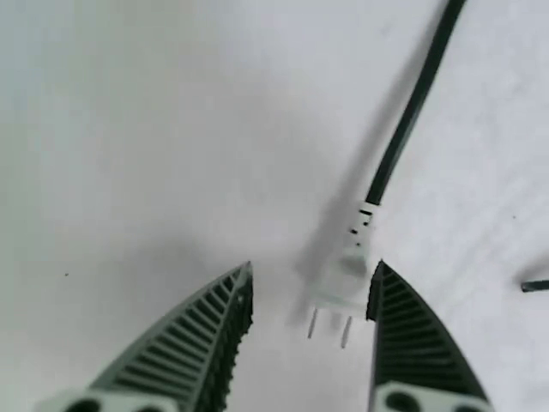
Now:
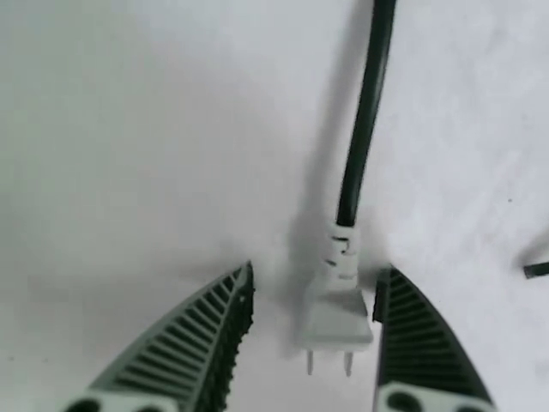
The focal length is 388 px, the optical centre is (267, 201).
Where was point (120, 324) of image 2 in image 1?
[129, 274]
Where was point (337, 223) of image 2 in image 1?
moved
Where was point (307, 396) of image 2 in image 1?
[282, 382]
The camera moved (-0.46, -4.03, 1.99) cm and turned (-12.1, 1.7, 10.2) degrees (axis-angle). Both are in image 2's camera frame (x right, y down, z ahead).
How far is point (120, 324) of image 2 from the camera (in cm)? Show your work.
Same point in image 1: (129, 274)
Lens distortion: small
Without the rotation = (129, 274) rotated by (12.1, -1.7, -10.2) degrees = (127, 216)
Disparity in y = 216 - 324 = -108 px
Pixels from centre = 216 - 201 = 15 px
Depth = (focal length · move down - pixels from centre · move ahead) / disparity = (388 · (-4.03) - 15 · 1.99) / (-108) = (-1563.64 - 29.85) / (-108) = -1593.49 / (-108) = 14.8 cm
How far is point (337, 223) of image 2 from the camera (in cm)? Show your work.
Same point in image 1: it moved, so can't triangulate
Estimated depth ≈ 11.9 cm
